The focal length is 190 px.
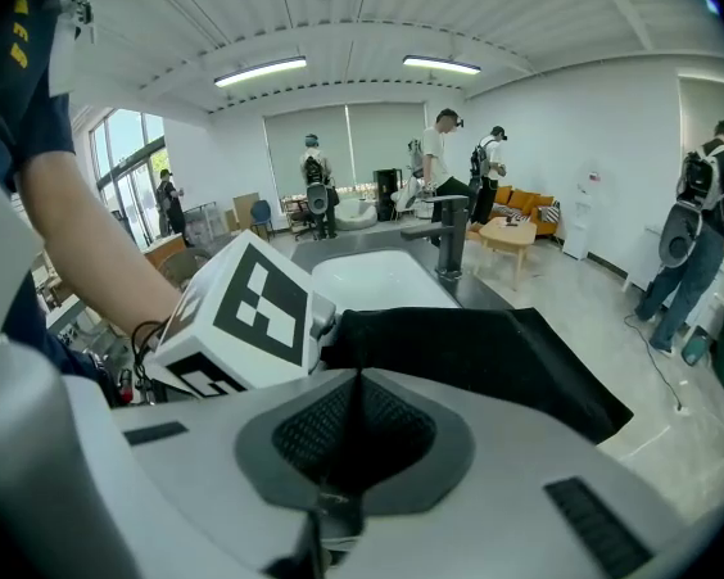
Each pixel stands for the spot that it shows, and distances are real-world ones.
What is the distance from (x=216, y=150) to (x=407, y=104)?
172.95 inches

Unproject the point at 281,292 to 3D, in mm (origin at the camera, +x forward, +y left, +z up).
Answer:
(107, 46, -2)

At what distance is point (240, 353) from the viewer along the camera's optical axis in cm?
7.2

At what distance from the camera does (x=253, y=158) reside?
3321 mm

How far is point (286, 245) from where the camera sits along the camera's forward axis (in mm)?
3468

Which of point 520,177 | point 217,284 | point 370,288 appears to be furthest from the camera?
point 520,177

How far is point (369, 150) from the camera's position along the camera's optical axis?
12.157 feet

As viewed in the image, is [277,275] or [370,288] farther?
[370,288]

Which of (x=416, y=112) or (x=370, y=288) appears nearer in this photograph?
(x=370, y=288)

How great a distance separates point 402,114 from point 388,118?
348mm

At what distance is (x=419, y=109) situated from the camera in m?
3.247

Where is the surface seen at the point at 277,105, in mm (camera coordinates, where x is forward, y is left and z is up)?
(2804, 1748, 3763)

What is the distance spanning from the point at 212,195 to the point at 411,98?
501.1 centimetres

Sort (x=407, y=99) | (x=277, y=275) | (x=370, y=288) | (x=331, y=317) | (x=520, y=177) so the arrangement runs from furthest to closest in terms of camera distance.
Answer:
(x=407, y=99) > (x=520, y=177) > (x=370, y=288) > (x=331, y=317) > (x=277, y=275)

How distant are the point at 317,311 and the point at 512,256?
2.820 m

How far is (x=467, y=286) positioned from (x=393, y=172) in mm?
3990

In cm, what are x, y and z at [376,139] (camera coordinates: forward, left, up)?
(357.8, -33.6, 332.9)

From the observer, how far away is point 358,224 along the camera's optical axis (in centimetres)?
375.0

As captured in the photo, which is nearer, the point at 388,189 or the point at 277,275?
the point at 277,275

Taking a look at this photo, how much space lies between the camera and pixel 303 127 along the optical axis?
127.49 inches

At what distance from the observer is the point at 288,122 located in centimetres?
311.6

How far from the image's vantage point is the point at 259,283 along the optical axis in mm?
95
